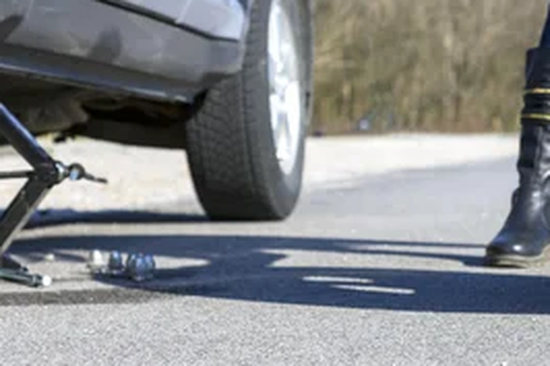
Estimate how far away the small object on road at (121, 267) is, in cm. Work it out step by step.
Opposite edges: (87, 262), (156, 269)
Physical size: about 14.1 cm
Apparent size = sqrt((156 - 87)^2 + (269 - 262)^2) = 69 px
Focal length: about 1690 px
Distance = focal length * physical size / apparent size = 1690 * 14.1 / 69 = 345.3 cm
